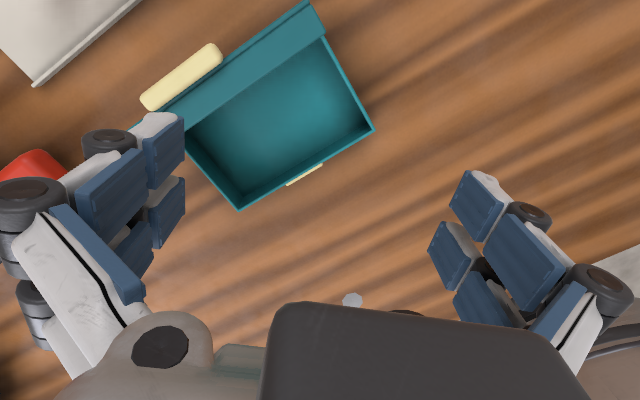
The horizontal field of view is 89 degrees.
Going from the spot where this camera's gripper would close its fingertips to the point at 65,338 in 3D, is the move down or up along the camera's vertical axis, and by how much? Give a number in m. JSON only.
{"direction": "down", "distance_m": 0.038}

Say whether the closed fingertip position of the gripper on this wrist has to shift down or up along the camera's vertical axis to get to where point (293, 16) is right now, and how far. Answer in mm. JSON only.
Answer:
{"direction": "up", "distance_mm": 85}

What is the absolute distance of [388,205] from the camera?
0.35m

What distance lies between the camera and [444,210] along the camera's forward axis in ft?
1.16

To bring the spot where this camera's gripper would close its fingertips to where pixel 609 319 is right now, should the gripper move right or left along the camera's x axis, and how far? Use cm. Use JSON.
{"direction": "right", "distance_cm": 7.7}

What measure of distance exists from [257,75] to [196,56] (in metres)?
0.03

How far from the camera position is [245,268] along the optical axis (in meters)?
0.38

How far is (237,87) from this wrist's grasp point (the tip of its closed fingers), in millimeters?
75

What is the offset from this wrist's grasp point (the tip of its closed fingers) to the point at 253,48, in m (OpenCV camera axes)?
(-0.034, -0.072, 0.015)

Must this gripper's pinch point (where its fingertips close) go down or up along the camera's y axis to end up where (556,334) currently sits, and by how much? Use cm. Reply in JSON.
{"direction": "down", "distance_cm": 3.3}

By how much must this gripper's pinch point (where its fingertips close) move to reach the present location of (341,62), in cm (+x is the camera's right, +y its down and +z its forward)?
(1.8, -11.3, 13.0)

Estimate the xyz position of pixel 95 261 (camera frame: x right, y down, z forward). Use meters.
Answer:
(-0.042, 0.012, 0.062)

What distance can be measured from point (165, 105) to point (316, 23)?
0.296 ft

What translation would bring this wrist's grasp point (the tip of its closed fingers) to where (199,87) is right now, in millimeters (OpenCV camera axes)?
(-64, -55, 23)

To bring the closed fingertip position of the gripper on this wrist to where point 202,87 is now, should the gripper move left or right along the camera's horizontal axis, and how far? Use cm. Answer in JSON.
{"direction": "left", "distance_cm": 6.2}

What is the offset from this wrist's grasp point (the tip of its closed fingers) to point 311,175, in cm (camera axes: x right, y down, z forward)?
(-0.9, -2.1, 17.9)

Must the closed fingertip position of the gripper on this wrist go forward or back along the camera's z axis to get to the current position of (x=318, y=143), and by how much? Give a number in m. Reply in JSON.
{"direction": "forward", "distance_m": 0.160}

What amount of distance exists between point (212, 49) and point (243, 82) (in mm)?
21

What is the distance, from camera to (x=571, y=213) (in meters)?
0.36

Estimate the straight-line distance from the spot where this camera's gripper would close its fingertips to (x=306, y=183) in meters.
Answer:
0.18
